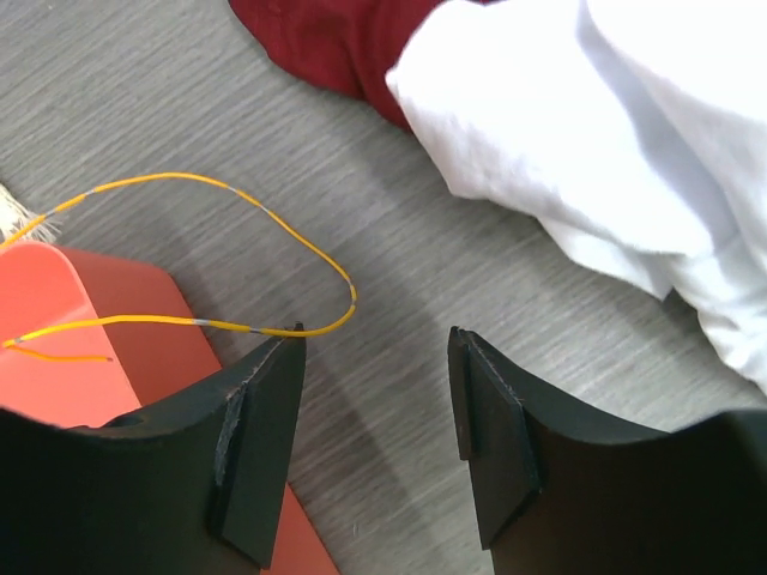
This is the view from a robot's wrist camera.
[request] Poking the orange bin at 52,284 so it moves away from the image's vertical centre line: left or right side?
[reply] Right
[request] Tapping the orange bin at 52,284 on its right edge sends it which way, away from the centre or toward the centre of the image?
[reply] Away from the centre
